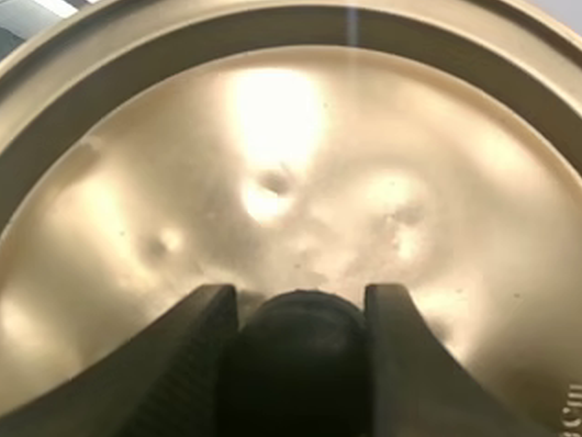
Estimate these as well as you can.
The lid at pixel x=294, y=160 is at a depth of 141 millimetres.
The z-distance from the camera to the spot at x=437, y=87 is 142 millimetres.
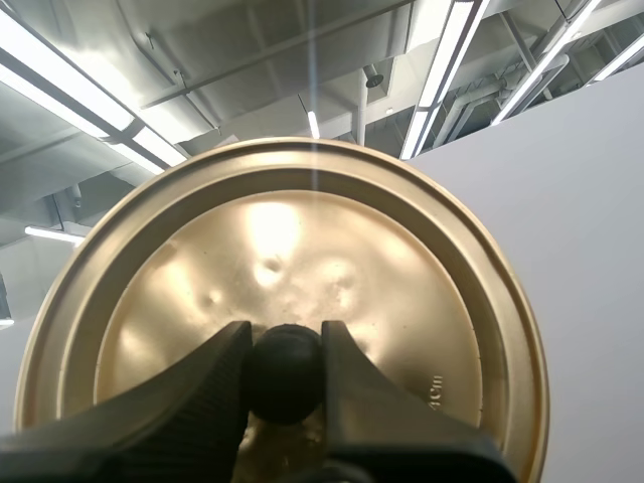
The spot at x=509, y=84 is at a depth of 3457 millimetres.
The z-distance from the camera to the spot at x=1, y=237 is 2894 millimetres.
